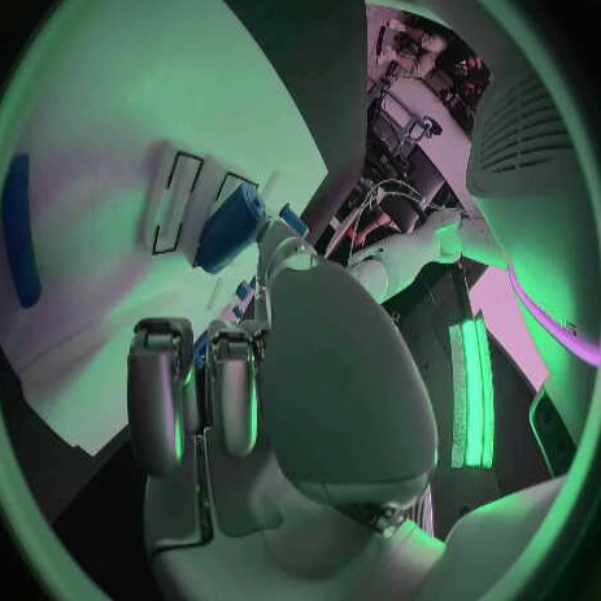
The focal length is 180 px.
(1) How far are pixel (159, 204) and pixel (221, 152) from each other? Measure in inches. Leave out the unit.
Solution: 2
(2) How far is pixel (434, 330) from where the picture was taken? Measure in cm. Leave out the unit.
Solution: 209
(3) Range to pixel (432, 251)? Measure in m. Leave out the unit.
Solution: 0.43
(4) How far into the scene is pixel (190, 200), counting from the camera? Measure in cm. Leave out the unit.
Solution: 10
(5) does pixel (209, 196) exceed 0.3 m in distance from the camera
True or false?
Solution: false
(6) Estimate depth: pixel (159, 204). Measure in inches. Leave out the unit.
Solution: 3
